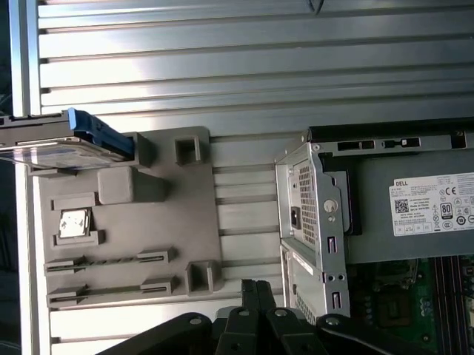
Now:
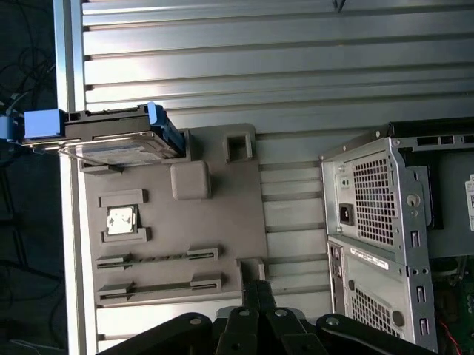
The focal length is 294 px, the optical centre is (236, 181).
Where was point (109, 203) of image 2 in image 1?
[62, 206]
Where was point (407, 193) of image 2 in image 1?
[325, 198]
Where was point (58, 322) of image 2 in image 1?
hidden
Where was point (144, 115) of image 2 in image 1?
[66, 120]
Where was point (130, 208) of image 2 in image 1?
[83, 211]
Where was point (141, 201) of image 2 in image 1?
[94, 204]
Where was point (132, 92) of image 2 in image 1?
[90, 95]
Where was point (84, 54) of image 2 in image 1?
[39, 57]
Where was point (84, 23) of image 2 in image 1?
[40, 26]
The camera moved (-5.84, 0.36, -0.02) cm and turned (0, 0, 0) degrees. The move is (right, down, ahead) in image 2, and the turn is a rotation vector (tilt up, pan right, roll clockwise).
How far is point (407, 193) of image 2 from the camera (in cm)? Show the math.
Match in image 1: (325, 198)
Lens distortion: small
Without the rotation = (325, 198) rotated by (0, 0, 0) degrees = (325, 198)
Parallax in x = 325 − 407 = -82 px
Pixels from centre = 325 − 236 = 89 px
Depth = (focal length × move right − pixels from centre × move ahead) / parallax = (294 × (-5.84) − 89 × (-0.02)) / (-82) = (-1716.96 − (-1.78)) / (-82) = -1715.18 / (-82) = 20.9 cm
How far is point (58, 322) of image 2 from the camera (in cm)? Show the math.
Match in image 1: hidden, so can't triangulate
Depth ≈ 117.5 cm
